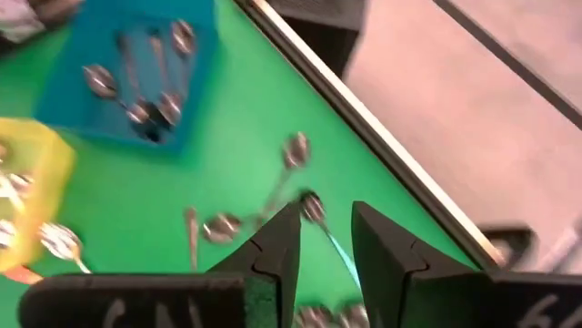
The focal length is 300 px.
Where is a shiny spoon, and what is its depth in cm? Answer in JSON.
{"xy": [318, 313], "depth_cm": 40.5}
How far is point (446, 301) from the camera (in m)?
0.048
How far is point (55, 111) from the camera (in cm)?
41.1
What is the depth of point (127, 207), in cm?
42.8
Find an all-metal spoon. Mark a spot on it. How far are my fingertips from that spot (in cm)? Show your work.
Where the fingertips would meet: pixel (321, 215), depth ≈ 10.9 cm
All-metal spoon: pixel (59, 240), depth ≈ 38.9 cm
Ahead = object depth − fingertip depth = 38.9 − 10.9 = 28.0 cm
Right of the fingertips ≈ -32.2 cm
Down from the fingertips ≈ 8.1 cm
Distance = √(ahead² + right² + down²) = √(28.0² + (-32.2)² + 8.1²) = 43.4 cm
